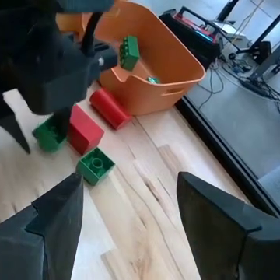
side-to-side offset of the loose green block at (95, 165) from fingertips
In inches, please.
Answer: Maybe 0.9in to the left.
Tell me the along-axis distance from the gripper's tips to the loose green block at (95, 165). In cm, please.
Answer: 17.6cm more.
